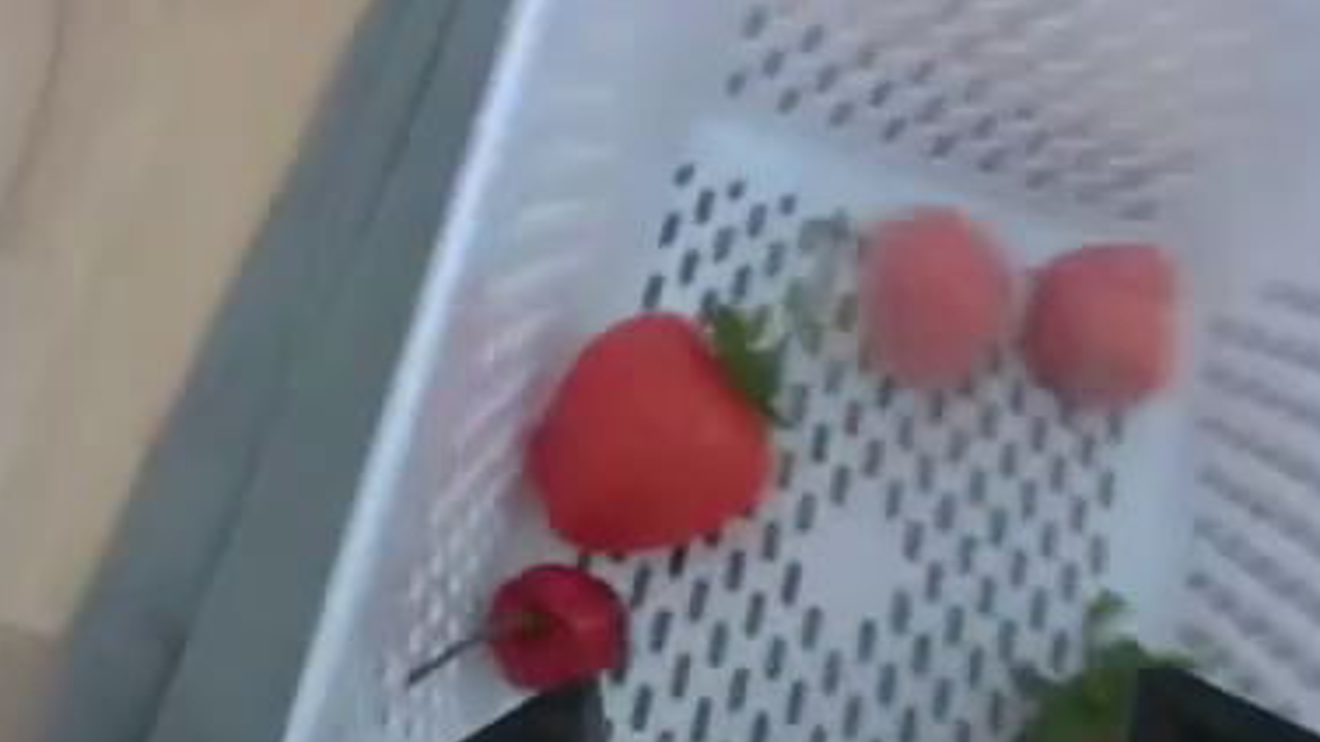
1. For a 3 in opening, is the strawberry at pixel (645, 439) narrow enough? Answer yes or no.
yes
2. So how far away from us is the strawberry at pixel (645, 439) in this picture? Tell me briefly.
In camera coordinates, the strawberry at pixel (645, 439) has a depth of 18.5 cm.
